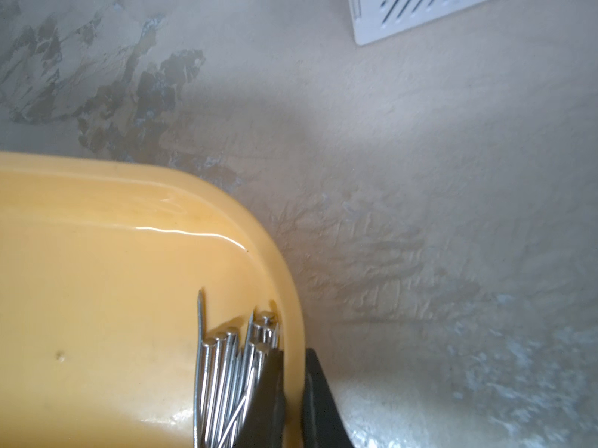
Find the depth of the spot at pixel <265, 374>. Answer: About 8.0 centimetres.
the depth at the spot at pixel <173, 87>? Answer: It's about 16.7 centimetres away.
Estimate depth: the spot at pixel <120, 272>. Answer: Depth: 13.4 centimetres.
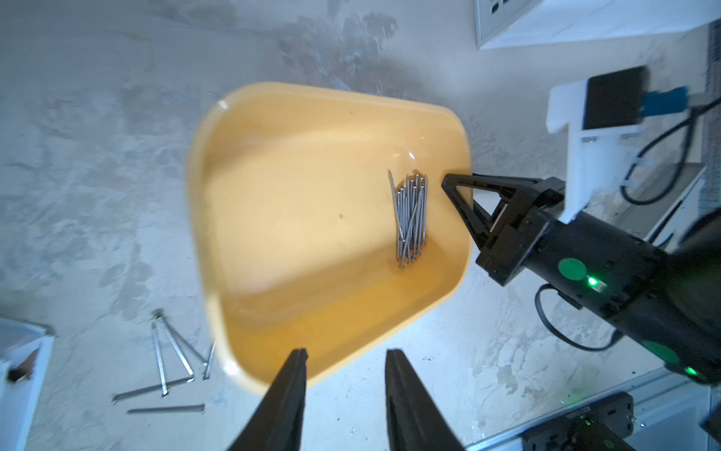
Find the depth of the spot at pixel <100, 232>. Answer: About 23.7 centimetres.
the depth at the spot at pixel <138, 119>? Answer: It's about 23.2 centimetres away.
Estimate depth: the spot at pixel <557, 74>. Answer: Depth: 31.0 centimetres.
